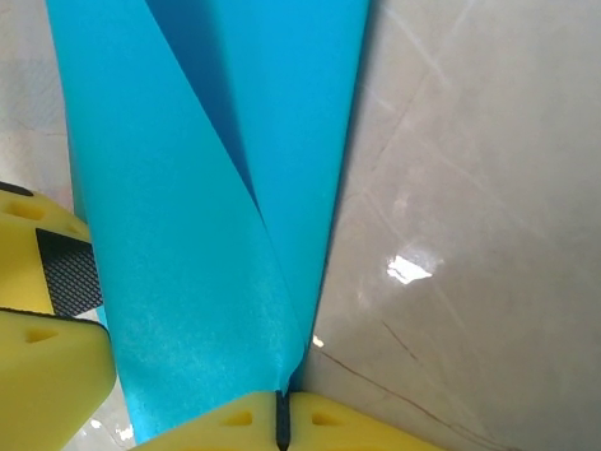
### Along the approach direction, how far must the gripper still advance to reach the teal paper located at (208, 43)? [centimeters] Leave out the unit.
1.1

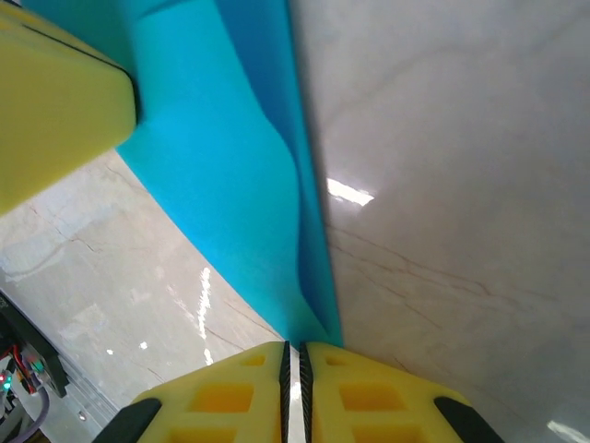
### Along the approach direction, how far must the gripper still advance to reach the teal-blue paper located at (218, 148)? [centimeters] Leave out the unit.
0.9

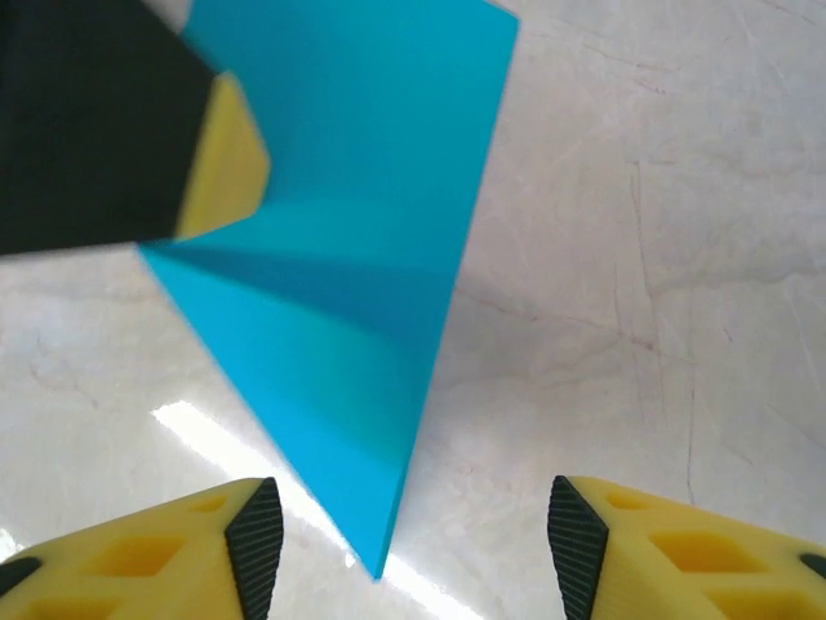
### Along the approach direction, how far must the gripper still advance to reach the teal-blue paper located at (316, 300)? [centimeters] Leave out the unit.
7.4

